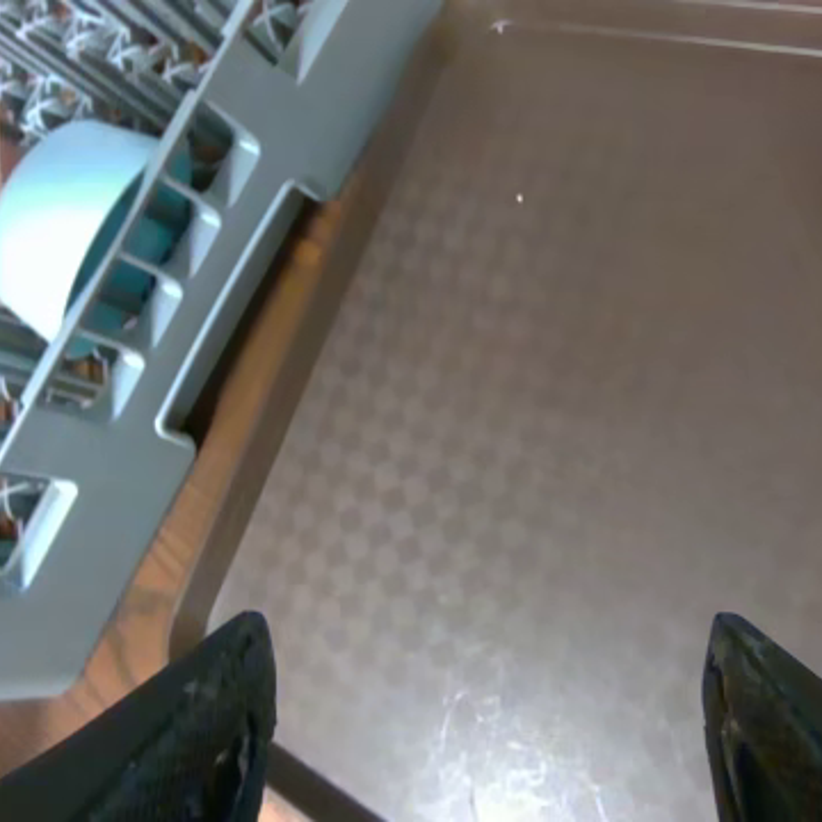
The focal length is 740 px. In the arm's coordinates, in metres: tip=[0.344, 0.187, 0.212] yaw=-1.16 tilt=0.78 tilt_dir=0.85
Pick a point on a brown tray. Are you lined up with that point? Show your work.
Brown tray: pixel (702, 227)
Where the gripper would land, going straight down: (699, 630)
Gap right in the image ~ 0.013 m
Gap up in the image ~ 0.167 m
Image right, in the arm's axes = (cos(yaw), sin(yaw)) = (cos(-1.16), sin(-1.16)) = (0.399, -0.917)
Image up, in the arm's axes = (-sin(yaw), cos(yaw)) = (0.917, 0.399)
Move = gap right * image right + gap up * image up = 0.013 * (0.399, -0.917) + 0.167 * (0.917, 0.399) = (0.158, 0.055) m
Target = tip + move = (0.344, 0.187) + (0.158, 0.055) = (0.502, 0.242) m
Distance to move = sqrt(0.158**2 + 0.055**2) = 0.167 m
Lined up (within 0.02 m)? 0.167 >= 0.02, so no
